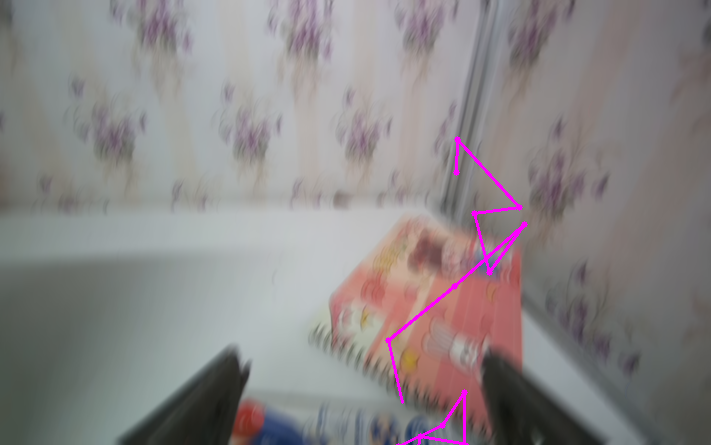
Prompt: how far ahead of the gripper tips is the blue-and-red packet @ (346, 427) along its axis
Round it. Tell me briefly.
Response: I'd say 3 centimeters.

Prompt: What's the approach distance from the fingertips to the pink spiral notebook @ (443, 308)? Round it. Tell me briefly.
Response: It's 15 centimeters.

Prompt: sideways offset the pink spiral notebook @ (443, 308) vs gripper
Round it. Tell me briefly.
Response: Approximately 9 centimeters right.

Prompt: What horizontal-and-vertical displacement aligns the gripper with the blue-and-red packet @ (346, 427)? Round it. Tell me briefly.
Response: Translate 1 centimeter left and 11 centimeters down.

